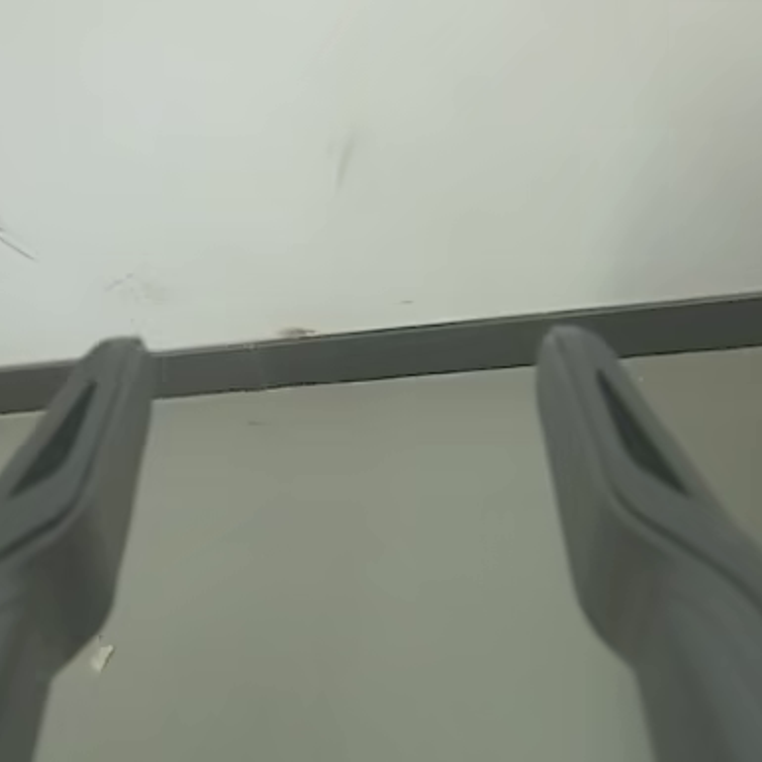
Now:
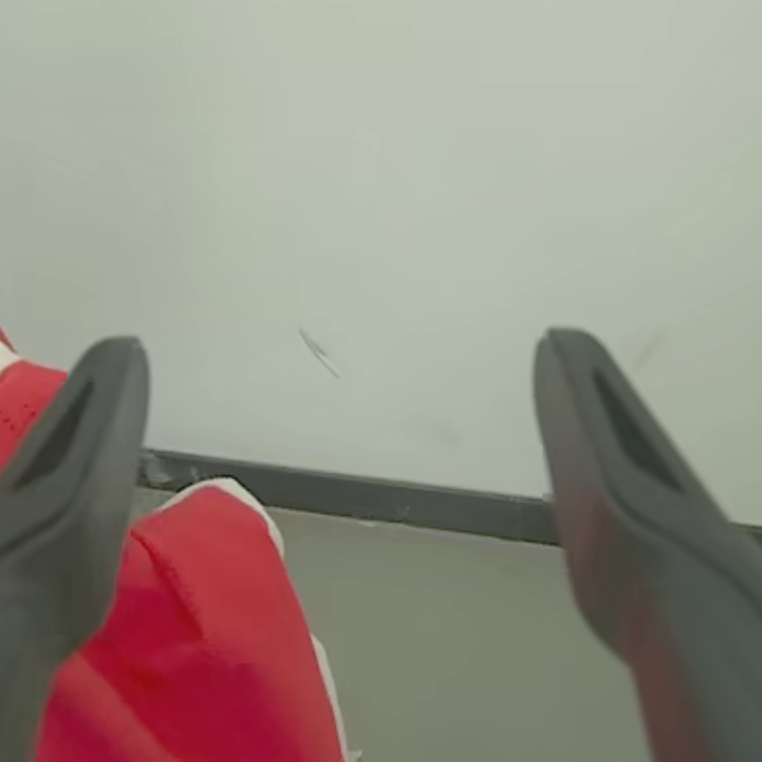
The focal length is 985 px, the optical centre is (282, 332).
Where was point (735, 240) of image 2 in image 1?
[396, 5]
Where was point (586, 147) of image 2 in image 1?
out of view
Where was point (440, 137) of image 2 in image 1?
out of view
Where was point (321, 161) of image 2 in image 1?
out of view
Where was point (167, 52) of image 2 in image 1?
out of view
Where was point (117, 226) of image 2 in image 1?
out of view
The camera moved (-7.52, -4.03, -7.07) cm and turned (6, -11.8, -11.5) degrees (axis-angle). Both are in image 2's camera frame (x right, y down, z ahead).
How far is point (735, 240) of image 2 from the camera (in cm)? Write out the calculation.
Match in image 1: (396, 5)
Lens distortion: small
Without the rotation = (396, 5) rotated by (-6, 11.8, 11.5) degrees = (658, 152)
Parallax in y = 152 - 240 = -88 px
Pixels from centre = 152 - 332 = -180 px
Depth = (focal length · move down - pixels from centre · move ahead) / parallax = (985 · (-4.03) - (-180) · (-7.07)) / (-88) = (-3969.55 - 1272.6) / (-88) = -5242.15 / (-88) = 59.6 cm
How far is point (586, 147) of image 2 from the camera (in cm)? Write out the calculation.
Match in image 1: out of view, so can't triangulate
Depth ≈ 60.5 cm
